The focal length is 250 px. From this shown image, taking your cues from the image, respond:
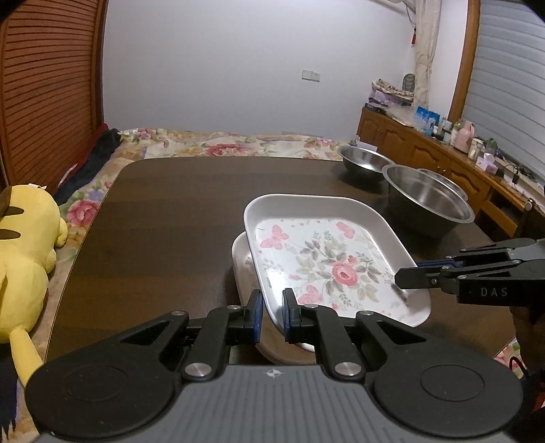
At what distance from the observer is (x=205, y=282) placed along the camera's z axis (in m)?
0.221

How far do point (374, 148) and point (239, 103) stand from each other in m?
1.240

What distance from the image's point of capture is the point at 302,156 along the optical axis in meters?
1.302

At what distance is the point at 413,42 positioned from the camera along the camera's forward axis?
169.1 cm

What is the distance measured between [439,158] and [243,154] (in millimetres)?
1254

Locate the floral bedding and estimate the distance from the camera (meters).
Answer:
[221,143], 1.272 meters

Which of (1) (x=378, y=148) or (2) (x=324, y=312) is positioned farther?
(1) (x=378, y=148)

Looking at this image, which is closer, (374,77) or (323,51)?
(323,51)

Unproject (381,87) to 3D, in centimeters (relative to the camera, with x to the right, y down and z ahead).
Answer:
(96.6, -134.9, 188.9)

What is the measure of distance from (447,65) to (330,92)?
1.162 m

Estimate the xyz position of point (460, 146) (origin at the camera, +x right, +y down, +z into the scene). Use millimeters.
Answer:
(1323, -639, 1382)

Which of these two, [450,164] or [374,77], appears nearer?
[450,164]

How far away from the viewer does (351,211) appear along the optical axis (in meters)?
0.246

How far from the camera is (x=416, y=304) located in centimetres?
18.3

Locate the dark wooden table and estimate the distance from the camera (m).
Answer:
(164, 211), 0.294 m

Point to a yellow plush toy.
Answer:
(24, 259)

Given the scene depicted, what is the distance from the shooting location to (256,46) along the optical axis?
5.415 feet

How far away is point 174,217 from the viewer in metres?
0.290

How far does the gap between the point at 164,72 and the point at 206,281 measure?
2117 mm

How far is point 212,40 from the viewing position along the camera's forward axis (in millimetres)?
1529
